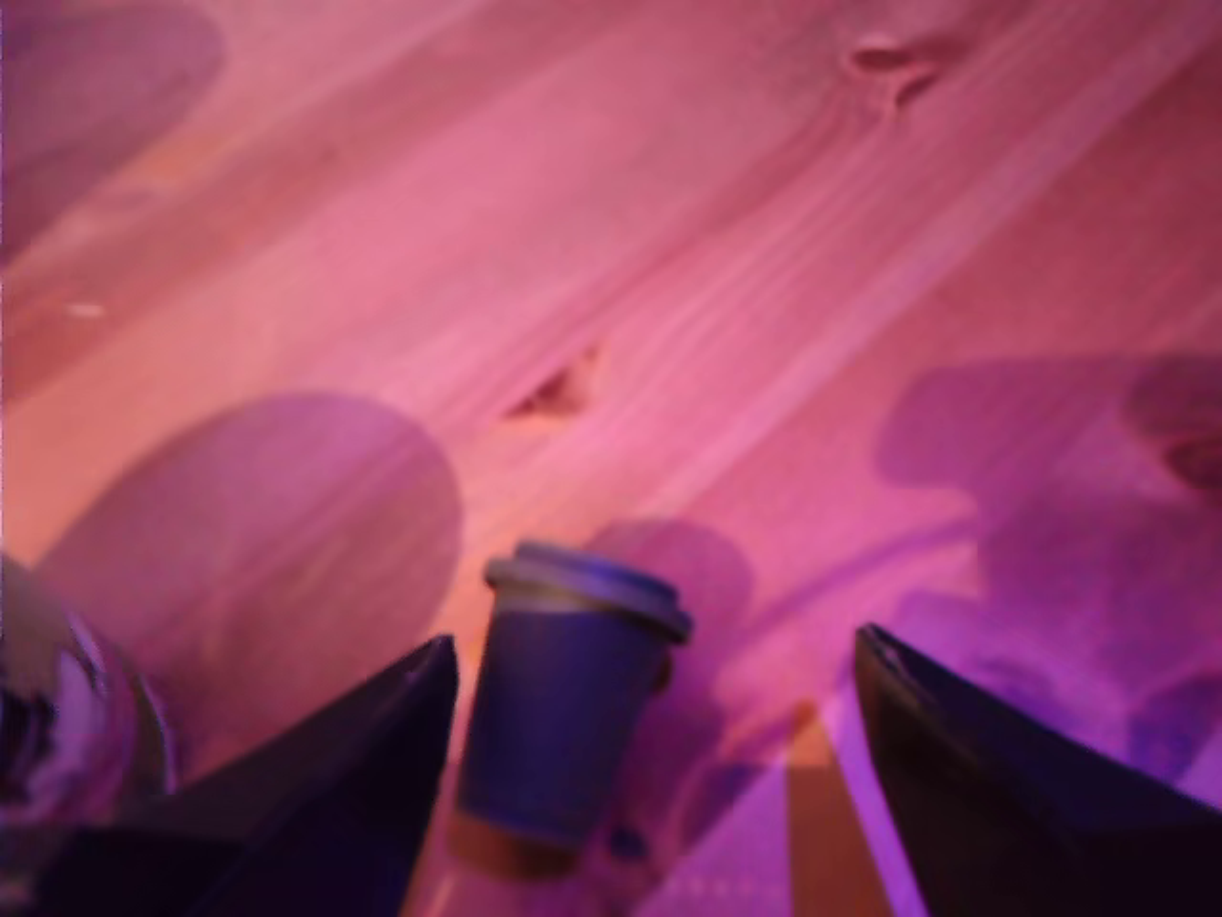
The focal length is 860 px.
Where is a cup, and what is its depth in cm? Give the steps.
Position in the image: (583, 629)
Edges: (500, 828), (604, 559)
Size in the image = sqrt((604 - 500)**2 + (828 - 559)**2) = 288 px
Physical size ~ 4.3 cm
Distance = focal length * physical size / size in the image = 860 * 4.3 / 288 = 12.8 cm
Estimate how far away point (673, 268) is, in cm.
21.1
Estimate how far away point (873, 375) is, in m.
0.187
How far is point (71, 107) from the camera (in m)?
0.282
